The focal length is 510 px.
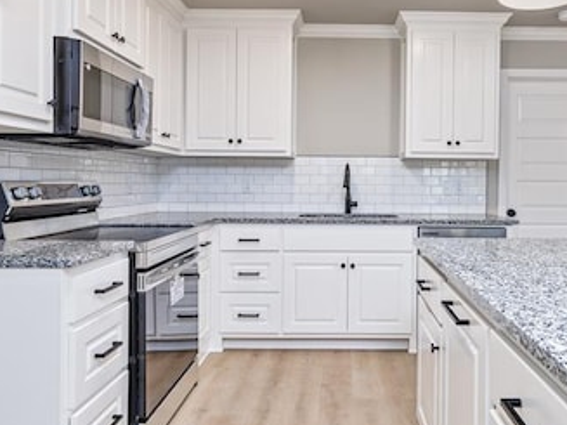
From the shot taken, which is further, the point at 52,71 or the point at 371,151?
the point at 371,151

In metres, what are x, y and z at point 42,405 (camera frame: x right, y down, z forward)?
(-0.74, 0.60, 1.76)

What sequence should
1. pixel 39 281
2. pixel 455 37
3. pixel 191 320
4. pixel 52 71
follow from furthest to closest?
pixel 455 37 → pixel 191 320 → pixel 52 71 → pixel 39 281

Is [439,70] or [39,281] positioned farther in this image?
[439,70]

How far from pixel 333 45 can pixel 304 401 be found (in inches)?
104

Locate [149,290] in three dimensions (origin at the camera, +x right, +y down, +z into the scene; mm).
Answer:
(-539, 318, 2235)

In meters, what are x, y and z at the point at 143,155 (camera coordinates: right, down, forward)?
(-0.97, -0.42, 3.75)

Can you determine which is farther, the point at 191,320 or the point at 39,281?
the point at 191,320

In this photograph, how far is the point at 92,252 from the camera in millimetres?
1858

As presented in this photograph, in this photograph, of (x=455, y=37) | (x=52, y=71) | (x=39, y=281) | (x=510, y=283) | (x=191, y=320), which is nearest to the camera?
(x=510, y=283)

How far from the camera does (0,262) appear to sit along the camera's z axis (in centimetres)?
172

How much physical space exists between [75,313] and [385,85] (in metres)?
2.93

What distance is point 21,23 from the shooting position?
6.30 ft

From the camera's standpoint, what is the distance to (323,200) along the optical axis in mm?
4036

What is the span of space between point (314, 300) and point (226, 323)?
611 millimetres

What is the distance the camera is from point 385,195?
13.0ft

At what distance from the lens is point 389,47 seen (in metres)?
3.90

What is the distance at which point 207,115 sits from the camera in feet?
12.3

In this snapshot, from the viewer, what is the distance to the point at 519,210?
12.7 ft

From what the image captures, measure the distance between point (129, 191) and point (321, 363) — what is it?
1.71 m

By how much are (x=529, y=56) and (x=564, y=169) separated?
95cm

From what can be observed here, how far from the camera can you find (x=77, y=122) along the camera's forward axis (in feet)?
7.00

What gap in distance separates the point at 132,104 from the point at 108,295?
41.7 inches
